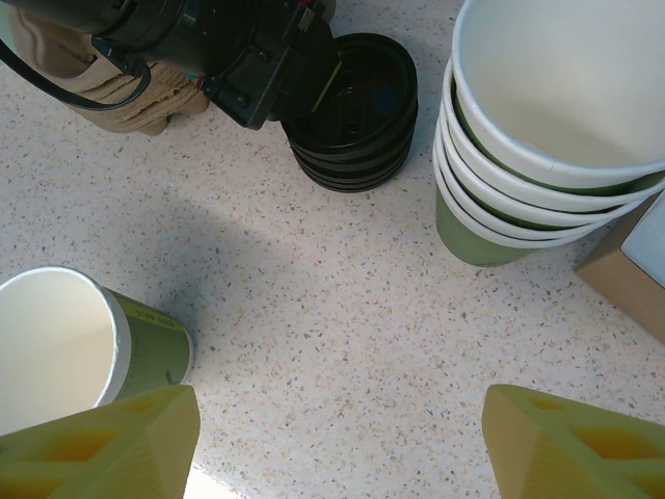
(1) Which way to the top cup at (543, 64) from the tool tip, left or right?
A. left B. right
Solution: B
(2) What distance is the top cup at (543, 64) from the camera at?
A. 314 mm B. 148 mm C. 216 mm
Solution: B
(3) Vertically, in the gripper's view, how far is the top cup at (543, 64) from the jaws' center line?
A. up 69 mm B. down 69 mm
Solution: A
